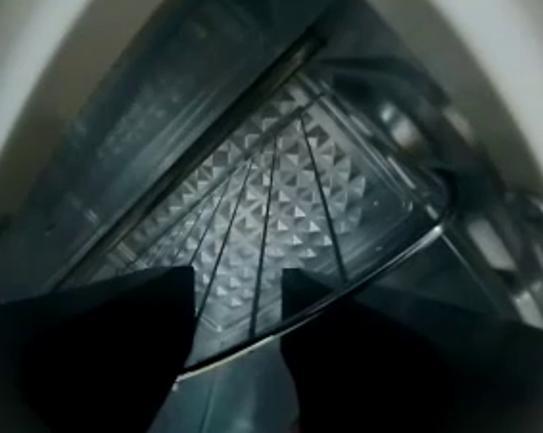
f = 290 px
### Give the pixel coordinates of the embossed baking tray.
[273, 186]

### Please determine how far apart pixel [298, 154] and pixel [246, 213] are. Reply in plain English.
The direct distance between pixel [298, 154] and pixel [246, 213] works out to 84 mm.

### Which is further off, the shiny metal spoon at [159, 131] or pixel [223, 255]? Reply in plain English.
I don't see the shiny metal spoon anywhere in the frame.

